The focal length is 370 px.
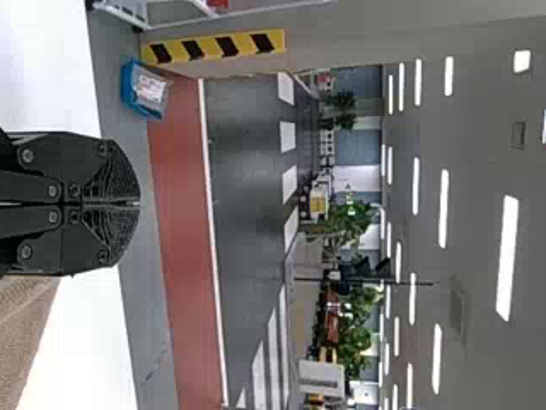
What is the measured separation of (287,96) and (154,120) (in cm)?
553.2

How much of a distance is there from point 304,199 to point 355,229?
1.455 metres

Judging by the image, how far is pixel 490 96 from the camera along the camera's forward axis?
13.603 feet

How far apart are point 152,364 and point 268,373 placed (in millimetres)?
3540

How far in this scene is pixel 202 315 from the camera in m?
2.878

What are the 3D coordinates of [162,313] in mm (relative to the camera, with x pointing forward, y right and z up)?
(2223, -669, -658)

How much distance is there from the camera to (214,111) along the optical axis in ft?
10.496

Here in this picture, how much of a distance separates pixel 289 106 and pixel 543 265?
5570 millimetres

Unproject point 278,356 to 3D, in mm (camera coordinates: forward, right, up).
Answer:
(6028, 93, -2464)

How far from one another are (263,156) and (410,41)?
11.092ft

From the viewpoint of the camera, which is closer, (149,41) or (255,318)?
(149,41)

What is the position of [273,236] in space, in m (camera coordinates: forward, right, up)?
(5.898, 0.008, -0.502)

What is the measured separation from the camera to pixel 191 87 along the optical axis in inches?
107.09

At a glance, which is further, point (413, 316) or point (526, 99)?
point (413, 316)

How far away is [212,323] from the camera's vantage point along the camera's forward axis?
310.6 centimetres

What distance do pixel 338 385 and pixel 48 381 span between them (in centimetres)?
769.8

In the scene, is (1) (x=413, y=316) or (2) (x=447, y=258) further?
(1) (x=413, y=316)

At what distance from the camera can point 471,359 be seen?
4.807 meters

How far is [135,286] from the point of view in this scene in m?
1.929

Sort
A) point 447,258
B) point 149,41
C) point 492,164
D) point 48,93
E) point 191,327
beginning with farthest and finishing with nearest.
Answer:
point 447,258 → point 492,164 → point 191,327 → point 149,41 → point 48,93

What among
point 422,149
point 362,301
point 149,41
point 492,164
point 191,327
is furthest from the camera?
point 362,301

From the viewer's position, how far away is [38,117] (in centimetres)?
34.9

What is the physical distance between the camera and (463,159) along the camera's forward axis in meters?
5.146
